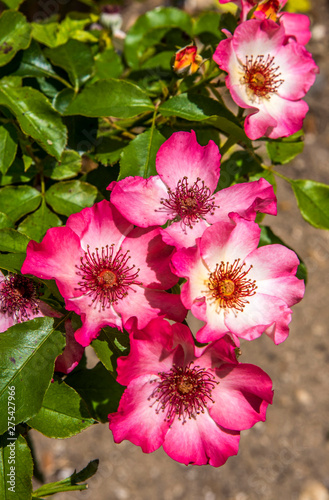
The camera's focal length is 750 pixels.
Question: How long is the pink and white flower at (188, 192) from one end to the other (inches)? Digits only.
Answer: 2.6

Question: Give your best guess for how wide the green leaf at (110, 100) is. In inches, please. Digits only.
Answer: 0.6

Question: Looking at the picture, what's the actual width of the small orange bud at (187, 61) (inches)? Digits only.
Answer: 0.4

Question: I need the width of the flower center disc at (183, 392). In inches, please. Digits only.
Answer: 1.1

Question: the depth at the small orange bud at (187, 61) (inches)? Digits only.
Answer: 12.9

